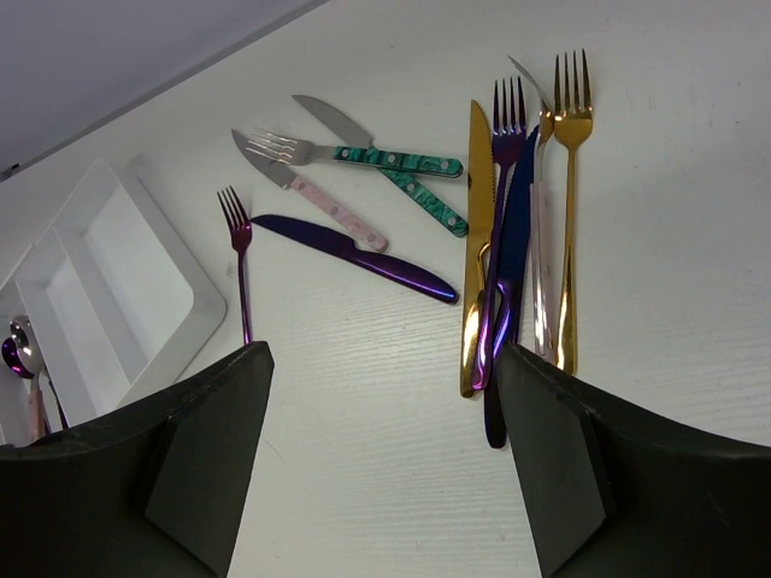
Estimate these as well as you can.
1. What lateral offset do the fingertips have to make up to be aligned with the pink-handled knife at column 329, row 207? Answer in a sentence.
The left-right offset of the pink-handled knife at column 329, row 207 with respect to the end effector is 44 mm left.
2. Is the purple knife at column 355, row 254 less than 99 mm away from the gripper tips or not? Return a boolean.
False
